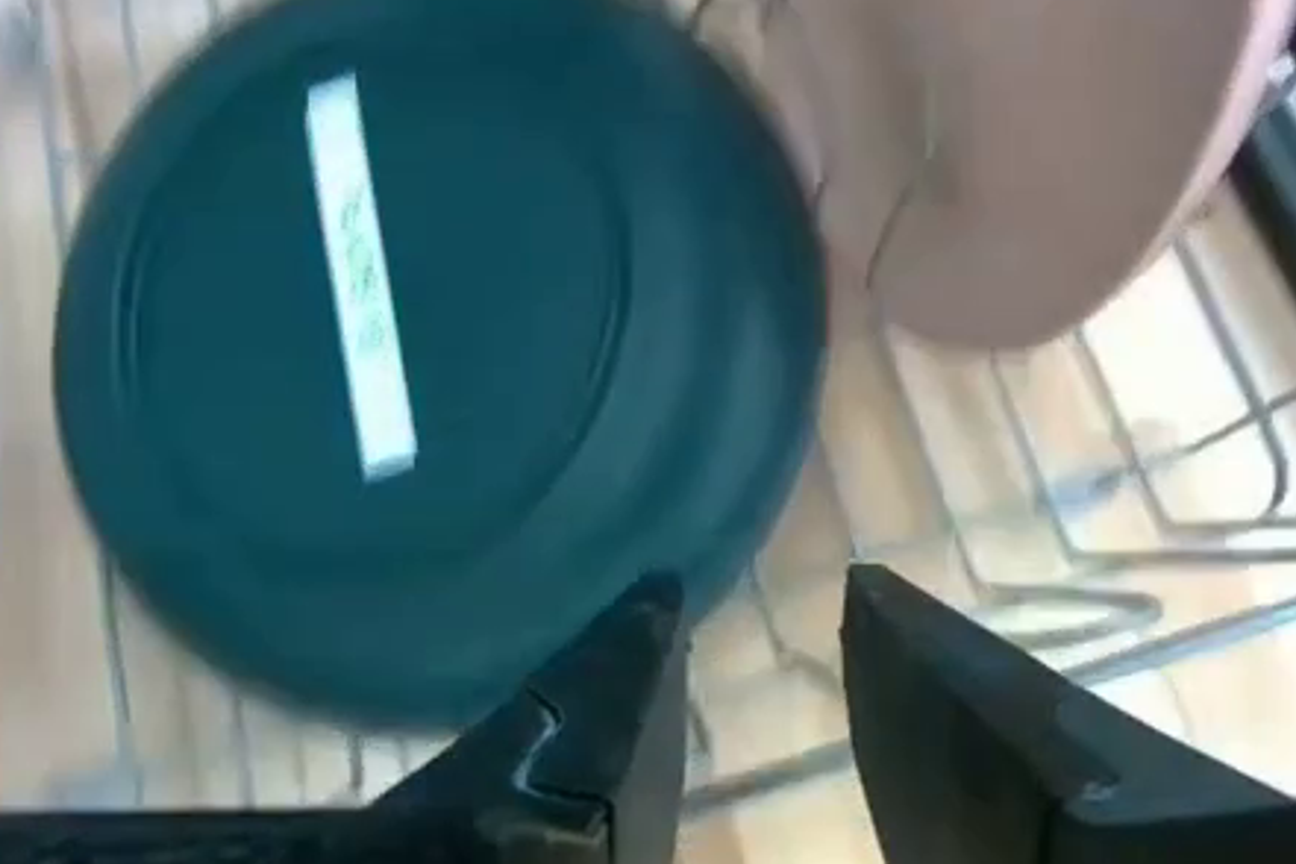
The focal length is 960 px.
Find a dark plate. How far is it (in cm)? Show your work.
Position in the image: (606, 286)
Edge pixels: (81, 493), (790, 169)
Span in the image = √((790 − 81)² + (493 − 169)²) = 780 px
Physical span ≈ 17.1 cm
Depth = focal length × physical span / span in the image = 960 × 17.1 / 780 = 21.0 cm
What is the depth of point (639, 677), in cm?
7.7
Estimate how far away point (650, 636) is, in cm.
8.5
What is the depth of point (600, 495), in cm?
18.7
